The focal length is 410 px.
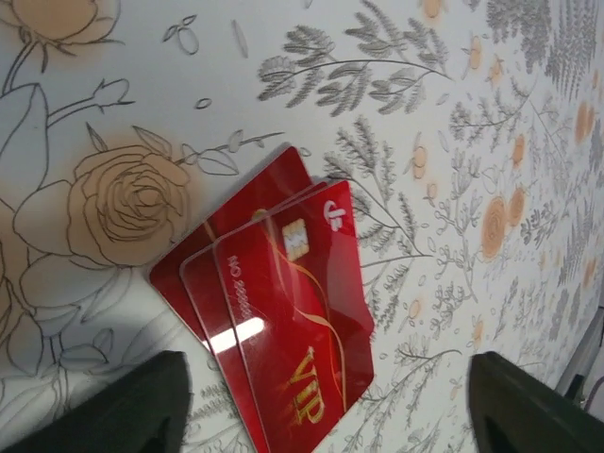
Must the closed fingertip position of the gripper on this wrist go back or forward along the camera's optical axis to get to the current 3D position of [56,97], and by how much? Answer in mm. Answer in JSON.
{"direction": "back", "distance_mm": 19}

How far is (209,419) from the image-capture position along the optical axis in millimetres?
112

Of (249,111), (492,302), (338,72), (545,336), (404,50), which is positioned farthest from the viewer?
(545,336)

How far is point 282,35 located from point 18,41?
0.06 meters

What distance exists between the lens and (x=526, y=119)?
0.26m

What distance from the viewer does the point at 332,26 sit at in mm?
122

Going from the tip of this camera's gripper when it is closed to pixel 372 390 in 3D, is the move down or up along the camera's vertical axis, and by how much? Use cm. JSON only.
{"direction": "down", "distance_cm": 3.5}

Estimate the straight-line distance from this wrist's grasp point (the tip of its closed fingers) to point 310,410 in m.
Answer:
0.05

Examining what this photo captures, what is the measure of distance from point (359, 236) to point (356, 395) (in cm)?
6.4

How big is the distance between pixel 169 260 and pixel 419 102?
4.67 inches

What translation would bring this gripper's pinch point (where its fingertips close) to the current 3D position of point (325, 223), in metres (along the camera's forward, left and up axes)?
(0.034, -0.001, 0.035)

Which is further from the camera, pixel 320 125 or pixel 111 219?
pixel 320 125

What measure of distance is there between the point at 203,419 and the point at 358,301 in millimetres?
66

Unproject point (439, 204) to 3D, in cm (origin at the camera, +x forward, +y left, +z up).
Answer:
(18.8, -6.5, 1.0)

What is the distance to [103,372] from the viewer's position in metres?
0.09

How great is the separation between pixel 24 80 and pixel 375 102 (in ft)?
0.34

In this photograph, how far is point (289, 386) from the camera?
0.421ft

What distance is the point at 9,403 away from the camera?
0.08 m

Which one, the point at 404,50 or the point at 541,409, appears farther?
the point at 404,50

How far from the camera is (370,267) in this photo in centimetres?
15.6

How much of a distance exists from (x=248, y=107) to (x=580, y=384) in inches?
26.31

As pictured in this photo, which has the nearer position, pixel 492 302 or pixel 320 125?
pixel 320 125

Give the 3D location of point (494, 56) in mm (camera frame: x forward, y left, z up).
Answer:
(208, -101, 90)

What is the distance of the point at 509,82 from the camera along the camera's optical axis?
227 millimetres

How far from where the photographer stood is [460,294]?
0.22 metres

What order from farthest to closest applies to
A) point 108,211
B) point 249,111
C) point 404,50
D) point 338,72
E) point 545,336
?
point 545,336 → point 404,50 → point 338,72 → point 249,111 → point 108,211

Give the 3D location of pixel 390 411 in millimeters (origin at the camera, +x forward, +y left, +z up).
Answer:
(185, -41, -84)
